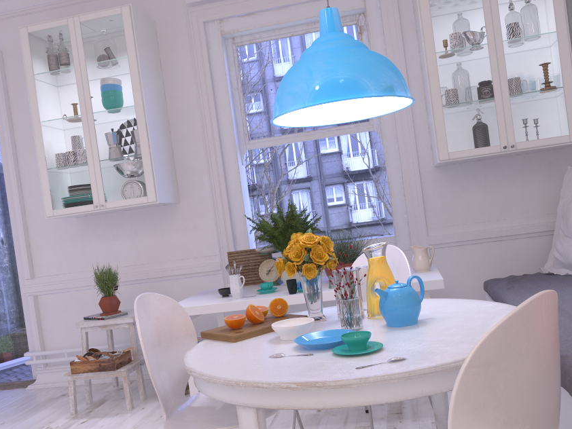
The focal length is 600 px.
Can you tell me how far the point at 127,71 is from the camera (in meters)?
3.97

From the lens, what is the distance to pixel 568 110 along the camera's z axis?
349cm

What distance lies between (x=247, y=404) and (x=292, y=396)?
15 cm

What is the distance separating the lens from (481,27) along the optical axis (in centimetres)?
356

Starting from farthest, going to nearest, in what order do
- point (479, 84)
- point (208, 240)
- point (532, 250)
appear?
point (208, 240) → point (532, 250) → point (479, 84)

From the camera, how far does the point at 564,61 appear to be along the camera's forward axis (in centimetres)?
348

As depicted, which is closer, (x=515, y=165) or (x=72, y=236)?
(x=515, y=165)

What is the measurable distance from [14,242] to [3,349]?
1278 millimetres

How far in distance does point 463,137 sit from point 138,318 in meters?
2.43

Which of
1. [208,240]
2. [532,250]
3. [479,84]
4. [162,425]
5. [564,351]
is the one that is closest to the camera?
[564,351]

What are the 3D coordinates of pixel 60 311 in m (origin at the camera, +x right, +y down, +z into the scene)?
(-1.70, 0.74, 4.54)

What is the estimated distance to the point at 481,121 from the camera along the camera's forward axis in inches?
141

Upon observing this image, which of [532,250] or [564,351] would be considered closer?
[564,351]

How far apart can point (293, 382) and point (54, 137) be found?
3.18m

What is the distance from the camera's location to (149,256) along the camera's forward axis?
4395 millimetres

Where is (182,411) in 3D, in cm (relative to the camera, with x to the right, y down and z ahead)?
(-35, 67, 203)

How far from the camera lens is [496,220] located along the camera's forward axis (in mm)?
3949

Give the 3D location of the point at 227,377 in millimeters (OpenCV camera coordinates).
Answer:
(-156, 439, 1610)

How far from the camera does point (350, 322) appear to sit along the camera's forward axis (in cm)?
199

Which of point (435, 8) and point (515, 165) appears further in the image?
point (515, 165)

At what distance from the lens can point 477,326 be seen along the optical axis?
5.96 ft

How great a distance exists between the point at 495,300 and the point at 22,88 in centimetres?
365

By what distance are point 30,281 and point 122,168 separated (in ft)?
4.31
